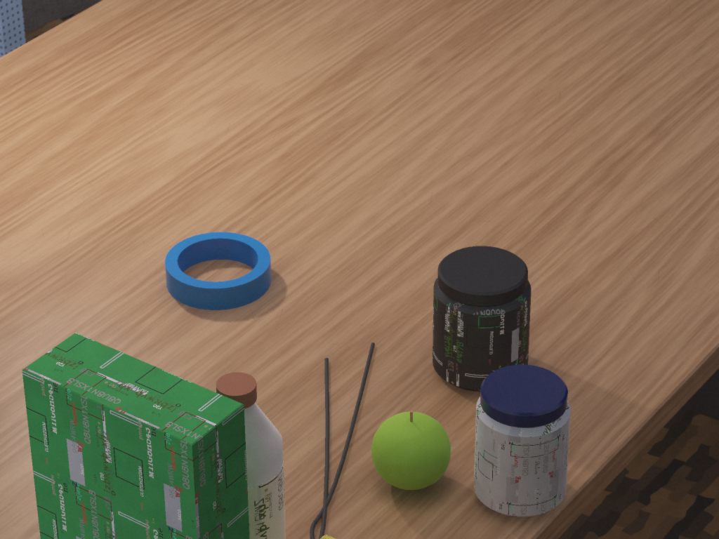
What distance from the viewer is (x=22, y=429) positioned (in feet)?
6.163

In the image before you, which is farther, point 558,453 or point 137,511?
point 558,453

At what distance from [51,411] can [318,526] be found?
28.6 centimetres

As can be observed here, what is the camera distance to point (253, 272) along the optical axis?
204.0 cm

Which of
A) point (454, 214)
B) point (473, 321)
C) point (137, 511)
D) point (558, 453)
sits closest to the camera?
point (137, 511)

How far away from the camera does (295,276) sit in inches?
81.85

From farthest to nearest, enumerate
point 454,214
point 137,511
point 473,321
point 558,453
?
point 454,214 > point 473,321 > point 558,453 > point 137,511

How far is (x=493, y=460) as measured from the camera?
5.731 ft

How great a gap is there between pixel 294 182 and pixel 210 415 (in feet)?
2.378

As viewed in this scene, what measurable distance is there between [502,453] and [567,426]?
0.057 metres

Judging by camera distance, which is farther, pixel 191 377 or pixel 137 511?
pixel 191 377

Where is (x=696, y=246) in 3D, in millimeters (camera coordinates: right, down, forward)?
(326, -22, 2119)

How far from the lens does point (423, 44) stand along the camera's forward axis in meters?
2.484

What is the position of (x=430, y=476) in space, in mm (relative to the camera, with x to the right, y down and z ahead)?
(57, 168, 1778)

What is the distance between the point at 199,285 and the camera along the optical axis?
6.633ft

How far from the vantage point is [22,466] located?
1.835 metres

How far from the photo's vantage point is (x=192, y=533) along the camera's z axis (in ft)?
5.074

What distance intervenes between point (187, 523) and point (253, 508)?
11.3 cm

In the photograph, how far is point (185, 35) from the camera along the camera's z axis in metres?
2.507

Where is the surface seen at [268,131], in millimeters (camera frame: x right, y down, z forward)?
(-96, -146, 2316)

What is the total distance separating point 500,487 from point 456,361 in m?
0.178

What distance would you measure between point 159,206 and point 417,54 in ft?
1.387
